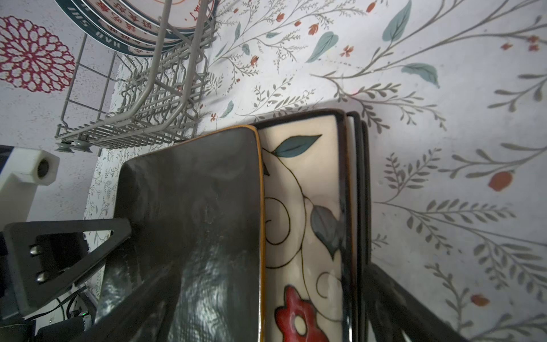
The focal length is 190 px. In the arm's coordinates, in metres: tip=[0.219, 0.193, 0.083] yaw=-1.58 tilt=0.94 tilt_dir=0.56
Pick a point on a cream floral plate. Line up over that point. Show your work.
Cream floral plate: at (302, 192)
Spot straight below the gripper: (299, 265)
Error right in the picture: about 0.005 m
Error up in the picture: about 0.042 m
Picture right, in the arm's axes = (cos(yaw), sin(yaw)) = (cos(-1.58), sin(-1.58)) = (-0.009, -1.000)
Picture up, in the arm's axes = (-sin(yaw), cos(yaw)) = (1.000, -0.009)
Move = error right * picture right + error up * picture up = 0.005 * (-0.009, -1.000) + 0.042 * (1.000, -0.009) = (0.042, -0.005) m
Target = tip + move = (0.219, 0.193) + (0.042, -0.005) = (0.261, 0.188) m
Distance to move = sqrt(0.042^2 + (-0.005)^2) = 0.042 m
Lined up to begin with (within 0.02 m)? 0.042 >= 0.02, so no
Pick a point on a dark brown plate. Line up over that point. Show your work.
Dark brown plate: at (189, 207)
Spot straight below the gripper: (299, 265)
Error right in the picture: about -0.096 m
Error up in the picture: about 0.037 m
Picture right, in the arm's axes = (cos(yaw), sin(yaw)) = (cos(-1.58), sin(-1.58)) = (-0.009, -1.000)
Picture up, in the arm's axes = (-sin(yaw), cos(yaw)) = (1.000, -0.009)
Move = error right * picture right + error up * picture up = -0.096 * (-0.009, -1.000) + 0.037 * (1.000, -0.009) = (0.038, 0.096) m
Target = tip + move = (0.219, 0.193) + (0.038, 0.096) = (0.257, 0.289) m
Distance to move = sqrt(0.038^2 + 0.096^2) = 0.103 m
Lined up to begin with (within 0.02 m)? 0.103 >= 0.02, so no
